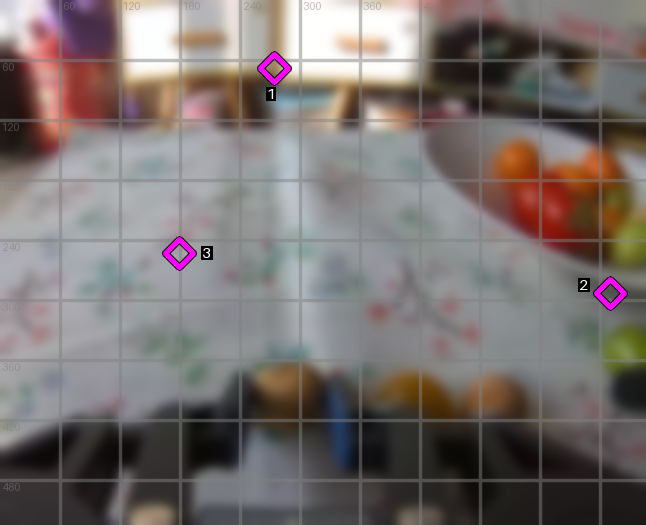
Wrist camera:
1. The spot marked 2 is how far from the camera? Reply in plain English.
Depth: 22.1 centimeters.
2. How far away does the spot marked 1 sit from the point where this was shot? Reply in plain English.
102.6 centimeters, roughly.
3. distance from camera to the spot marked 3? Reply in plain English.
22.5 centimeters, roughly.
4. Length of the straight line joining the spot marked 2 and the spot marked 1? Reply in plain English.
About 97.8 centimeters, straight-line.
